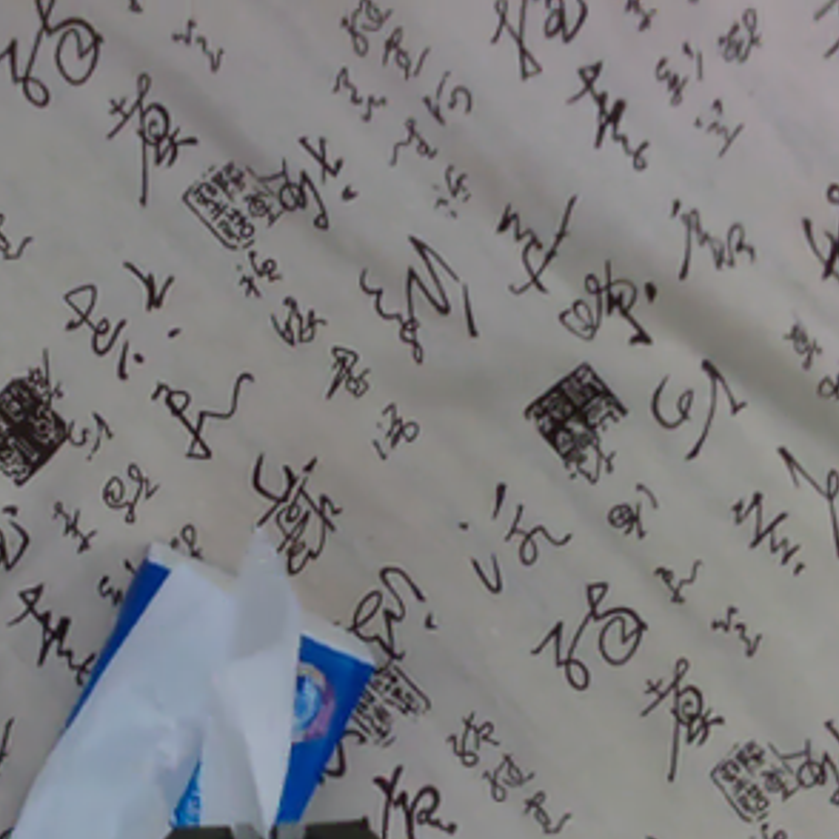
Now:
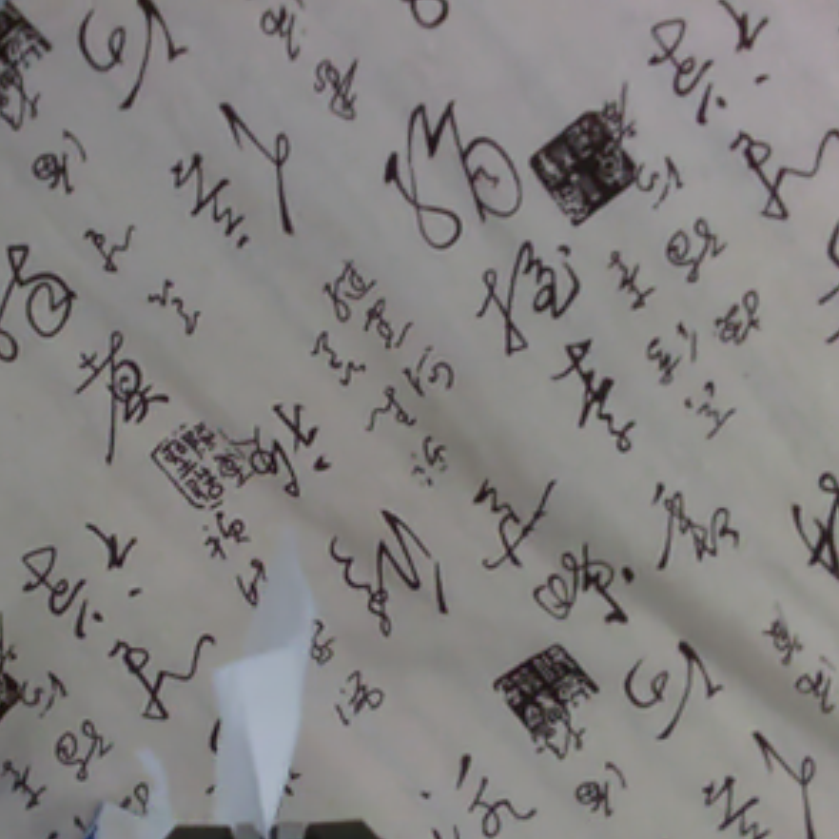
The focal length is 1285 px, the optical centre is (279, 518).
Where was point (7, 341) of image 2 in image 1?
[38, 88]
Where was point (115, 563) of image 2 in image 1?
[154, 303]
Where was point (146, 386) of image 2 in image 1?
[175, 130]
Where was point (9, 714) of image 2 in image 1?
[59, 454]
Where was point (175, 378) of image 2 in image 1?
[203, 117]
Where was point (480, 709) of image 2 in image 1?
[513, 438]
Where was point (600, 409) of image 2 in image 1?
[615, 130]
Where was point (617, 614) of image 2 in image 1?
[641, 337]
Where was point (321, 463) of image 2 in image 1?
[348, 193]
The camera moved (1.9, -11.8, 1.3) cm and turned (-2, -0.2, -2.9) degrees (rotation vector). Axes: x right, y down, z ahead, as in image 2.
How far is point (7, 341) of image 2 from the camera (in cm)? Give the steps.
Match in image 1: (38, 88)
Lens distortion: small
Corrected for the turn = (38, 88) rotated by (2, 0.2, 2.9) degrees = (63, 26)
Disparity in y = 26 - 341 = -315 px
Pixels from centre = 26 - 518 = -492 px
Depth = (focal length * move down - pixels from centre * move ahead) / disparity = (1285 * (-11.8) - (-492) * 1.3) / (-315) = (-15163 - (-639.6)) / (-315) = -14523.4 / (-315) = 46.1 cm
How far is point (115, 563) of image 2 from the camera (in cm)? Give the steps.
Match in image 1: (154, 303)
Lens distortion: small
Corrected for the turn = (154, 303) rotated by (2, 0.2, 2.9) degrees = (170, 251)
Disparity in y = 251 - 563 = -312 px
Pixels from centre = 251 - 518 = -267 px
Depth = (focal length * move down - pixels from centre * move ahead) / disparity = (1285 * (-11.8) - (-267) * 1.3) / (-312) = (-15163 - (-347.1)) / (-312) = -14815.9 / (-312) = 47.5 cm
